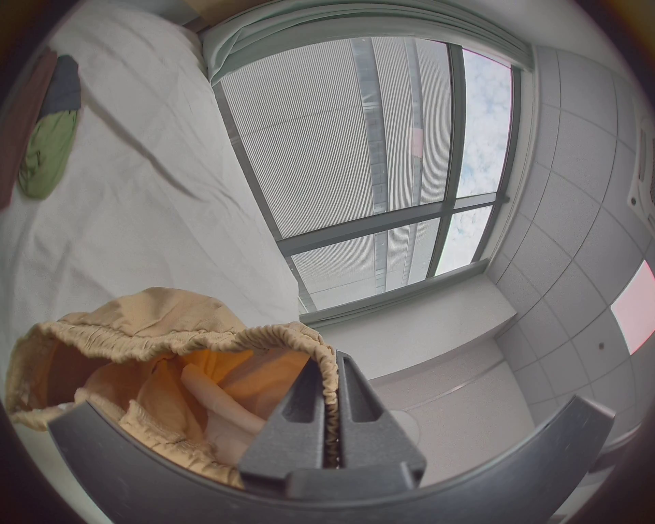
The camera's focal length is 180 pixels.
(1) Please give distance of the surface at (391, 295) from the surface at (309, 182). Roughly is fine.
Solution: around 1.5m
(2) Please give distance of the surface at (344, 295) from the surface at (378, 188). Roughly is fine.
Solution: around 1.2m
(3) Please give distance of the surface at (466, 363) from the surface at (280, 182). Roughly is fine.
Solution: around 3.1m
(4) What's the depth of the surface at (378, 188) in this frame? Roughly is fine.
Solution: around 1.3m
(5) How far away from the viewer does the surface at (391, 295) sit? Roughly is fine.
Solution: around 2.0m
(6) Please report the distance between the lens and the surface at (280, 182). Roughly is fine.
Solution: around 1.1m
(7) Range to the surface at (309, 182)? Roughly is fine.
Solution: around 1.2m
